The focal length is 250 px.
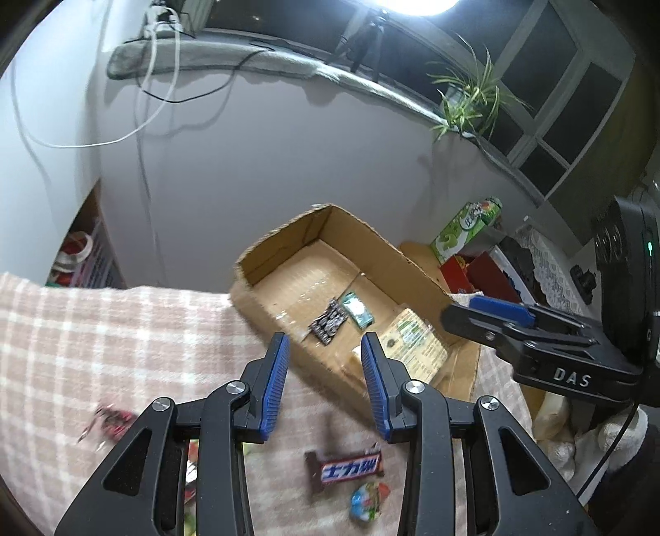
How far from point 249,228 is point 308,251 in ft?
1.373

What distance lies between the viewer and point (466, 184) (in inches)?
27.55

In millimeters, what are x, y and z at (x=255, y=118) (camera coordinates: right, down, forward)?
(-143, -319, 437)

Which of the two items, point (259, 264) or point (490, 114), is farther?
point (490, 114)

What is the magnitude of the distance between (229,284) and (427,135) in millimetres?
794

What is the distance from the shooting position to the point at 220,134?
0.445 meters

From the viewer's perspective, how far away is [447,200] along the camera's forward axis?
29.52 inches

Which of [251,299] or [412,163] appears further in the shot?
[412,163]

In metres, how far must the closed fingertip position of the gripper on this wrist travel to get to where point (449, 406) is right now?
0.076

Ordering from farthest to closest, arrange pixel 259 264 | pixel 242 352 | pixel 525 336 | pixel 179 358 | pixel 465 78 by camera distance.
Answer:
1. pixel 465 78
2. pixel 259 264
3. pixel 242 352
4. pixel 179 358
5. pixel 525 336

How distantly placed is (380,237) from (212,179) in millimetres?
440

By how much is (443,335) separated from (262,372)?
298 mm

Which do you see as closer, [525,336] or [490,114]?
[525,336]

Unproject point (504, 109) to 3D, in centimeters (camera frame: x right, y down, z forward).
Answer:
(124.0, -113.7, 114.0)

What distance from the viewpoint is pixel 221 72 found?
0.333m

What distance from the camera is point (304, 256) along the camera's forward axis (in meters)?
0.317

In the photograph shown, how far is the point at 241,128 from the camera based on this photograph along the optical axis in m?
0.447

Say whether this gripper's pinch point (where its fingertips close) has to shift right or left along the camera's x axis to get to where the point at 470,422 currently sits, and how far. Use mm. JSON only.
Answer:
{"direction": "right", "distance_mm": 45}

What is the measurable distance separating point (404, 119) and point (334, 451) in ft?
2.071

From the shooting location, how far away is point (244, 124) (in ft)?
1.451

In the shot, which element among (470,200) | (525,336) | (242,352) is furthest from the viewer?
(470,200)

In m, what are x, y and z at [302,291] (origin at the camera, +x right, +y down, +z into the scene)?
(-0.025, 0.019, 0.281)

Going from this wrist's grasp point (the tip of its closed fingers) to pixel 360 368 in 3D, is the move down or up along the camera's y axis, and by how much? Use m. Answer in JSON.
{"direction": "down", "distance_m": 0.054}

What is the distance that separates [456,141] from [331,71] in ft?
1.281

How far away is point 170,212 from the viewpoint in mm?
565

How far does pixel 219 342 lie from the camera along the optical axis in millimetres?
219

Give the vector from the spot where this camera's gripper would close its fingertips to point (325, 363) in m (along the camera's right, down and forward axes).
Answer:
(0.001, 0.032, 0.052)
